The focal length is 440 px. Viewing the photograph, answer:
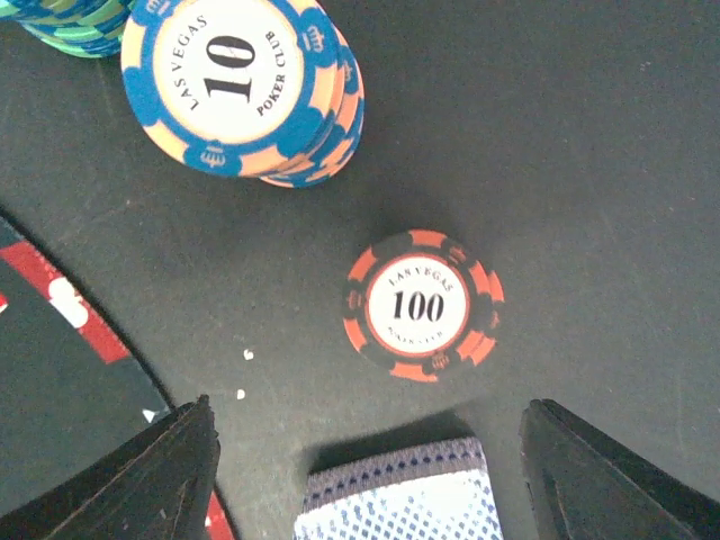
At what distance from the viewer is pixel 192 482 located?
0.08m

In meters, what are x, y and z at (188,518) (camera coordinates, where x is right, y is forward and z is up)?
(-0.031, 0.082, -0.046)

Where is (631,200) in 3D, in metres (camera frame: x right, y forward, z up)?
(0.091, 0.144, 0.023)

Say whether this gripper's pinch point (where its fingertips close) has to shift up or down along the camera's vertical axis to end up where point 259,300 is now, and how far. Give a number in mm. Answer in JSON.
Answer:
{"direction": "up", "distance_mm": 24}

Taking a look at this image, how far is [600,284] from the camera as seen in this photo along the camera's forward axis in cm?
14.7

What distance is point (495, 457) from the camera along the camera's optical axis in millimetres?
155

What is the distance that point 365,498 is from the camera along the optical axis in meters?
0.14

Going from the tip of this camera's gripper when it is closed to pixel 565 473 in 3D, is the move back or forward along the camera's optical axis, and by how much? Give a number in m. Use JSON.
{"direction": "back", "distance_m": 0.021}

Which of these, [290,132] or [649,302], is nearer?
[290,132]

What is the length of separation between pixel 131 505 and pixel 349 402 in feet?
0.30

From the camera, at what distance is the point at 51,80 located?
0.415 feet

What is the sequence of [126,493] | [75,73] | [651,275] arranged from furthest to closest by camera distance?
[651,275], [75,73], [126,493]

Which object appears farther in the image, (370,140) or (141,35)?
(370,140)

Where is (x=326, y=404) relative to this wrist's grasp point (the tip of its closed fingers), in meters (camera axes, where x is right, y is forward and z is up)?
(-0.012, 0.052, -0.011)

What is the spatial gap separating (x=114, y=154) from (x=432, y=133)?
0.10 metres

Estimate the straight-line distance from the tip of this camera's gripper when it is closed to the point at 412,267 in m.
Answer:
0.04

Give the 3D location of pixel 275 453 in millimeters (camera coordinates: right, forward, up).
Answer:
(-27, 149, -62)

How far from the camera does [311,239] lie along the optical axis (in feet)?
0.46

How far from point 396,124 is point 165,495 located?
0.370 ft

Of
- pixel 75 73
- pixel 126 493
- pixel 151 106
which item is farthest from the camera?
pixel 75 73

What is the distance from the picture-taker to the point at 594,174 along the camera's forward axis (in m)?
0.14

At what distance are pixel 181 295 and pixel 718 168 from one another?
0.18 meters

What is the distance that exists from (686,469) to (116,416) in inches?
7.94

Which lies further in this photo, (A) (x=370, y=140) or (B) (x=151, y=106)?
(A) (x=370, y=140)

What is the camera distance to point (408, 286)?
4.54 inches

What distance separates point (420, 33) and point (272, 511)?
0.16 meters

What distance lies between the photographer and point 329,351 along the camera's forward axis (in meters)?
0.14
